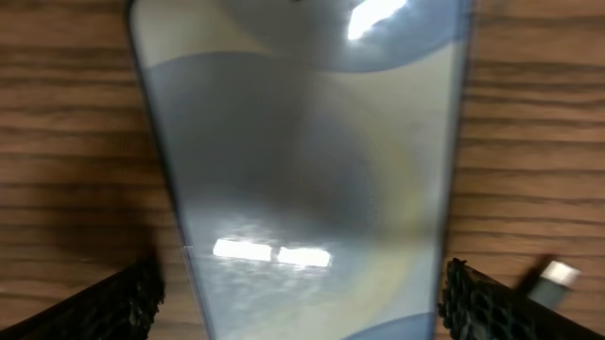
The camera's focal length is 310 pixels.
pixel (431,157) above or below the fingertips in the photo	above
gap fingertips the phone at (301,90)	6 cm
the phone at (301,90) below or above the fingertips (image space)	above
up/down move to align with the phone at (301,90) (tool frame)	up 6 cm
